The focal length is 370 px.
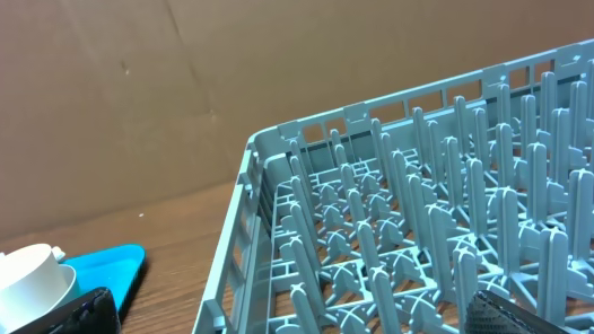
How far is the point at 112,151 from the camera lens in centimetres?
62.1

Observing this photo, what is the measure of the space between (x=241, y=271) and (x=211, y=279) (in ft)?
0.177

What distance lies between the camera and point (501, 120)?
477 millimetres

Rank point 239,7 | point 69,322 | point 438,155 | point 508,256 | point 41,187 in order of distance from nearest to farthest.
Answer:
point 69,322 → point 508,256 → point 438,155 → point 239,7 → point 41,187

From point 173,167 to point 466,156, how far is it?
462 millimetres

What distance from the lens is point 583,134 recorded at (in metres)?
0.402

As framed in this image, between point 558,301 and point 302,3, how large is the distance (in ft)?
1.516

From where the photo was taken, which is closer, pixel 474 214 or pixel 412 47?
pixel 474 214

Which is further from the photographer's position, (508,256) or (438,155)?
(438,155)

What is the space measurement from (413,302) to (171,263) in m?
0.311

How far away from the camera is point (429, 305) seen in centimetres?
27.0

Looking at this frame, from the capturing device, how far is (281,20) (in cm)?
53.7

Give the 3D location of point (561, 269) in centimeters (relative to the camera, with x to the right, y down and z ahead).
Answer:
(17.2, 6.7, 23.8)

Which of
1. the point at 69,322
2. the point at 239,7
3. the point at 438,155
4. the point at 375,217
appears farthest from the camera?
the point at 239,7

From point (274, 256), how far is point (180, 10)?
376 mm

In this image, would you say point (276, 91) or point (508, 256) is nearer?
point (508, 256)

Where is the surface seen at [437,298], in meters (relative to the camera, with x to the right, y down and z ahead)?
(0.114, 0.106, 0.295)

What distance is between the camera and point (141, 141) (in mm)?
613

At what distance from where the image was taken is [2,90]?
0.574 meters

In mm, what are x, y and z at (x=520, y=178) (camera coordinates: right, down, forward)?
(241, 13, 397)

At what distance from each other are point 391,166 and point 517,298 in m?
0.221

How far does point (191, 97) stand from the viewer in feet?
1.913

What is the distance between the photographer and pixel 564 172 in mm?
361
